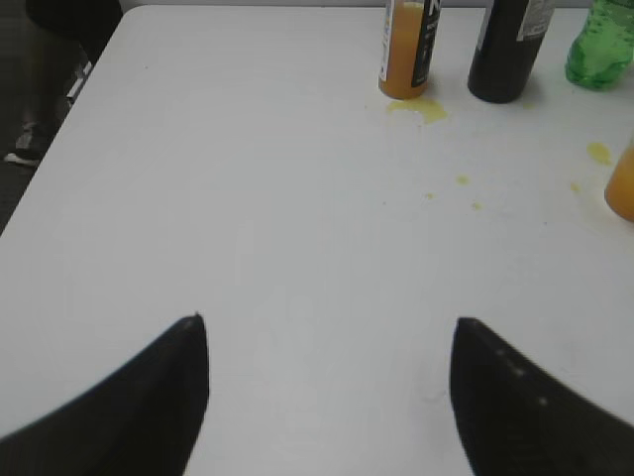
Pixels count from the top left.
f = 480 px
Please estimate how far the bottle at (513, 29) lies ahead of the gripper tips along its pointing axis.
About 34.5 cm, forward only.
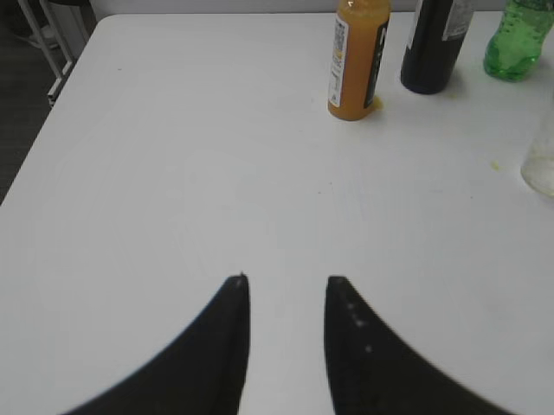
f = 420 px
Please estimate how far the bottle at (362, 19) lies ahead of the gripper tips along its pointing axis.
About 30.6 cm, forward only.
